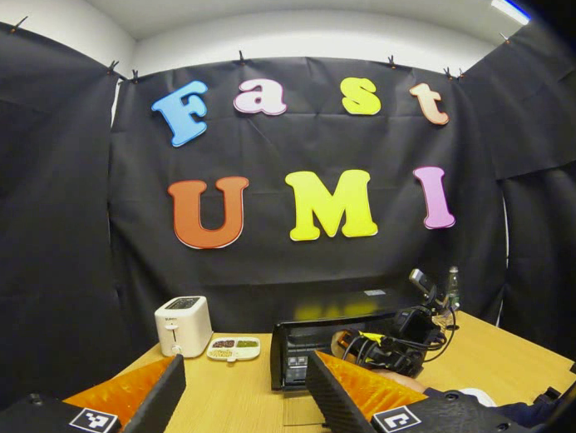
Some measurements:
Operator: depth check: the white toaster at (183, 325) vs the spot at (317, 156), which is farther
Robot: The spot at (317, 156).
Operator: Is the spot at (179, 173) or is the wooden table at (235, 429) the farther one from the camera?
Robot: The spot at (179, 173).
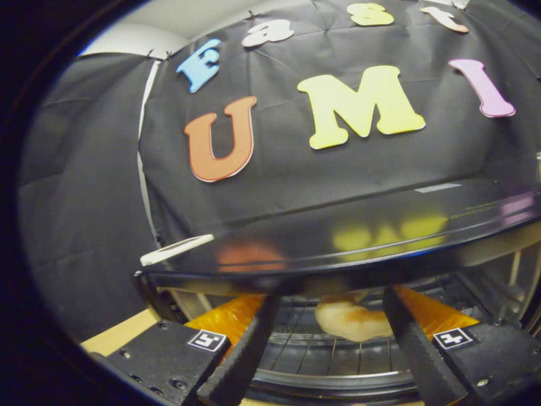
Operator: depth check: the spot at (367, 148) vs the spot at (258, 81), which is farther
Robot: The spot at (258, 81).
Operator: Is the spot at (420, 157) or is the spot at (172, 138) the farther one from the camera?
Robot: The spot at (172, 138).
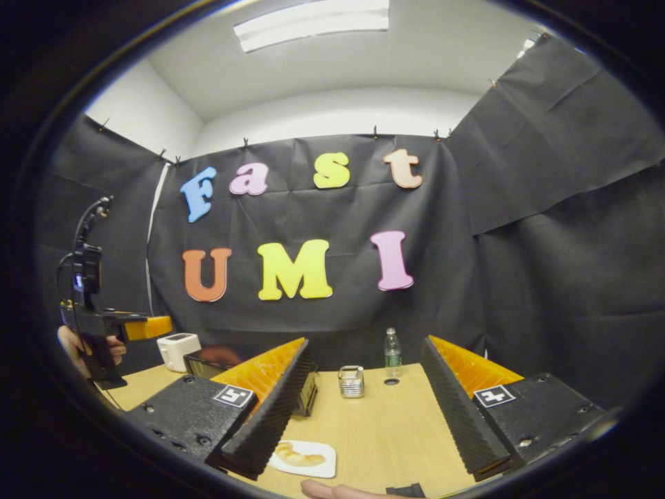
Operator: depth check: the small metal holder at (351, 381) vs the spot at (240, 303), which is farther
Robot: The spot at (240, 303).
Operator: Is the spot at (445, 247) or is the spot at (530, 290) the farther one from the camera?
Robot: The spot at (445, 247).
